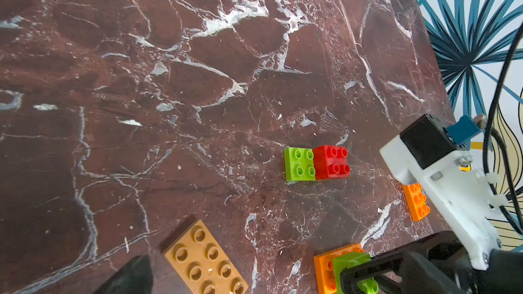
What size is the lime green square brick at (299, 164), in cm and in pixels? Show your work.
Physical span ≈ 3.1 cm
Opposite edges: (298, 148), (300, 180)
Apparent span = √((300 − 298)² + (180 − 148)²) = 32 px
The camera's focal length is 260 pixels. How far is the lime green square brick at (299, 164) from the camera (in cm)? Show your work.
Depth = focal length × physical span / apparent span = 260 × 3.1 / 32 = 25.2 cm
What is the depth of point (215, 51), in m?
0.256
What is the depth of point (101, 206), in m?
0.170
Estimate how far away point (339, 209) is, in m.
0.294
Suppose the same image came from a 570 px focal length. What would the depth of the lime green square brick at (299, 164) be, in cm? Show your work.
Depth = focal length × physical span / apparent span = 570 × 3.1 / 32 = 55.2 cm
